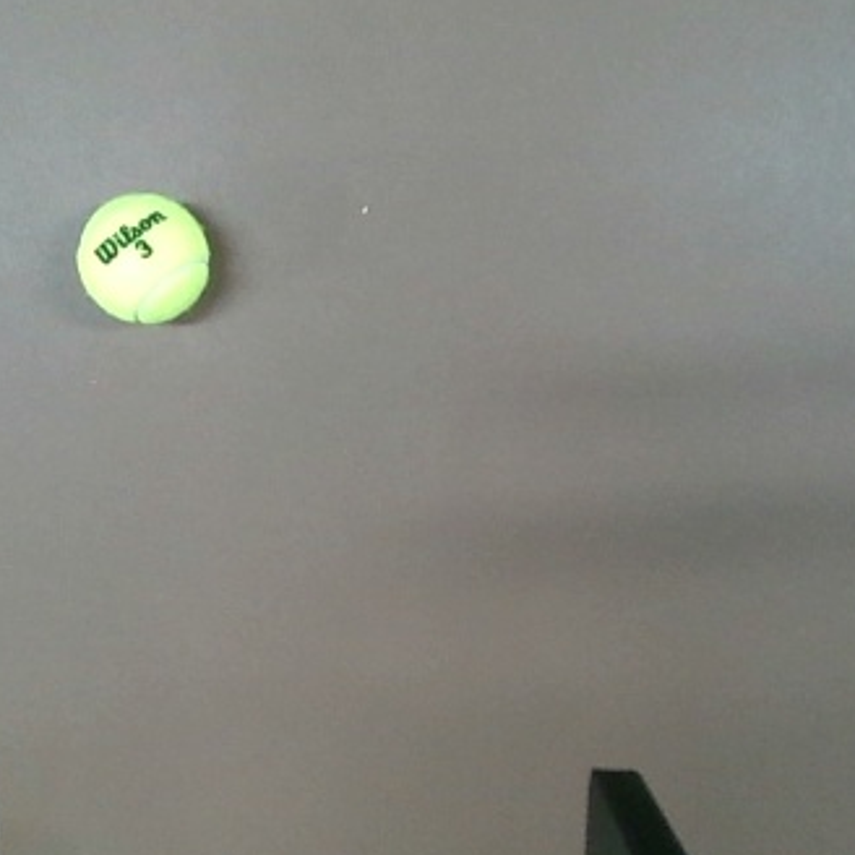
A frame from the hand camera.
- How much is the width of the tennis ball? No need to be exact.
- Around 67 millimetres.
